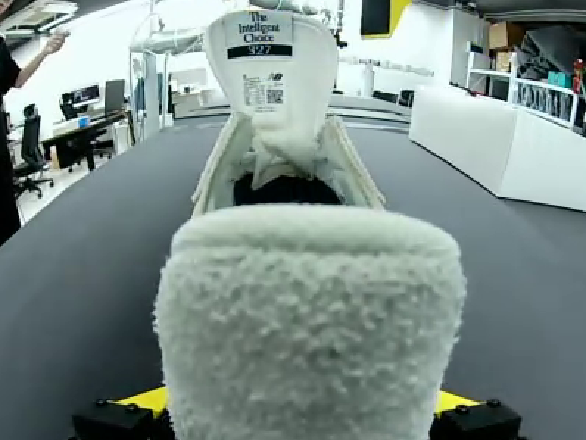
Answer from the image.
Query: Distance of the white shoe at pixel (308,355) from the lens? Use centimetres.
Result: approximately 4.6 centimetres
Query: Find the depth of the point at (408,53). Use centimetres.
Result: approximately 383.8 centimetres
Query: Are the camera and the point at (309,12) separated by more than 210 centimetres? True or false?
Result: false
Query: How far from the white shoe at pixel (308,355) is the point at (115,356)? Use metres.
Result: approximately 0.151 metres
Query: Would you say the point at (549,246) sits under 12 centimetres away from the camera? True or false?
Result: false
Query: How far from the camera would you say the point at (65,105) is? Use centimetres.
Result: approximately 319.0 centimetres
